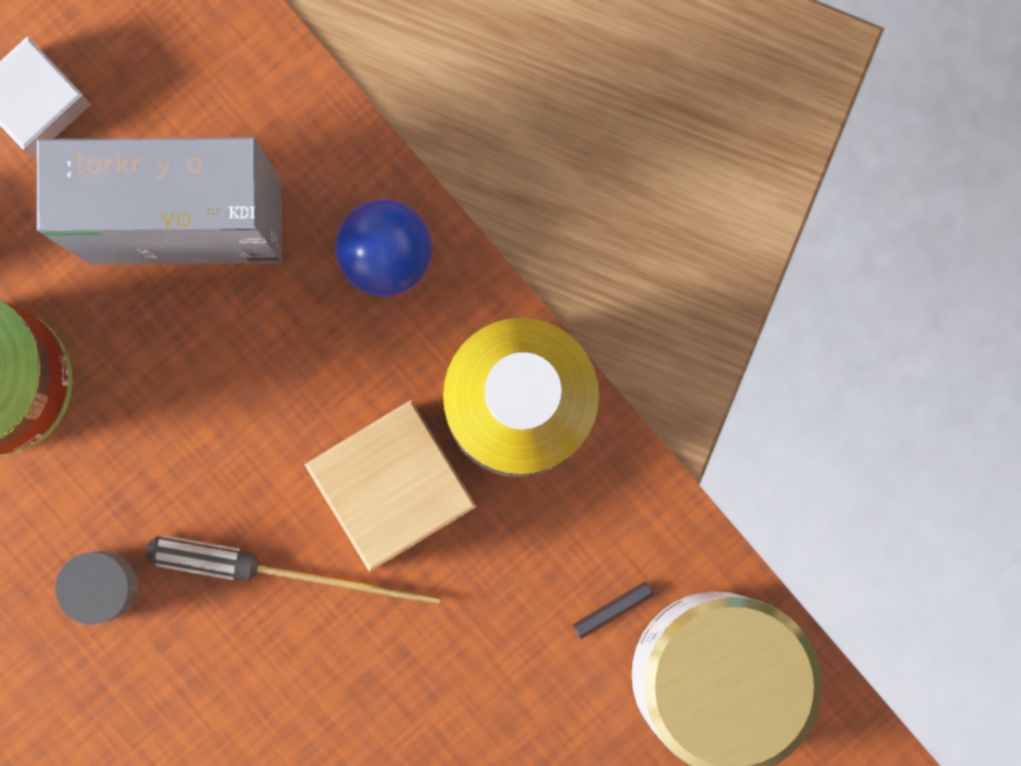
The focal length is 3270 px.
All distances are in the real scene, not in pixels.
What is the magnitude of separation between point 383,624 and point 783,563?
92.5cm

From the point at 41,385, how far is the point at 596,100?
0.290 meters

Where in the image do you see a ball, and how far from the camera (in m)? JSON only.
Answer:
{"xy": [384, 247], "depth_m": 1.429}

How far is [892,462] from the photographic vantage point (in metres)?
2.359

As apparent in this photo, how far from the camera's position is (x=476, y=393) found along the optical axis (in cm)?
132.8

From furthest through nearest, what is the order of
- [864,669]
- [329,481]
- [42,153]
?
[864,669], [329,481], [42,153]

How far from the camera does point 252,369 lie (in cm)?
146.9

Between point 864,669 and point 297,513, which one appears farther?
point 864,669

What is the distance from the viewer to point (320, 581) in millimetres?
1457

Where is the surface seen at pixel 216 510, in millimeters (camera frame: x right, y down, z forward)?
(-132, 57, 1466)

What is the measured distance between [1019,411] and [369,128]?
995 mm

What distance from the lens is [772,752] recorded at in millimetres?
1355

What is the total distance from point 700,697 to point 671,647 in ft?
0.078

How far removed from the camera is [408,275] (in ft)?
4.716

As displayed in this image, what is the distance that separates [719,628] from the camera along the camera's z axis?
135.7 cm

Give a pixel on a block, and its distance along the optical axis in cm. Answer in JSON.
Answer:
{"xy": [35, 97], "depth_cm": 143.8}

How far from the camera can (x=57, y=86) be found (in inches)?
56.62

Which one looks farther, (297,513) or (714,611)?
(297,513)

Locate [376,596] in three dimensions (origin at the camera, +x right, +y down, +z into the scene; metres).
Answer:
(-0.060, 0.096, 1.465)
